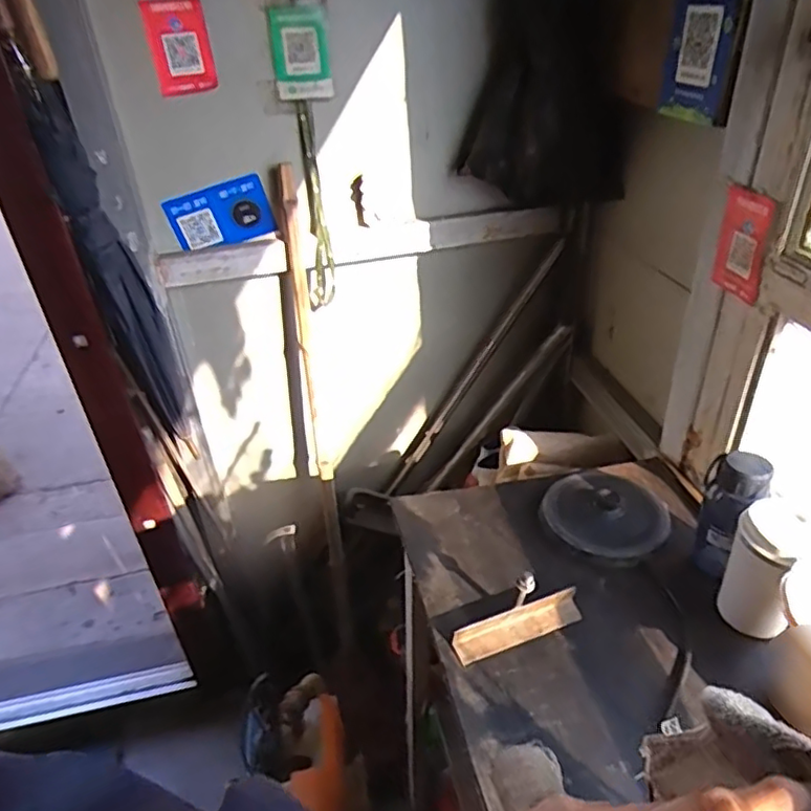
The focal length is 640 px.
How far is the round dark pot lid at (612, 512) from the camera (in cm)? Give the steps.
Edges: (548, 487), (662, 544)
Physical size ≈ 15.2 cm
Apparent size = sqrt((662 - 548)^2 + (544 - 487)^2) = 127 px
Distance = focal length * physical size / apparent size = 640 * 15.2 / 127 = 76.6 cm
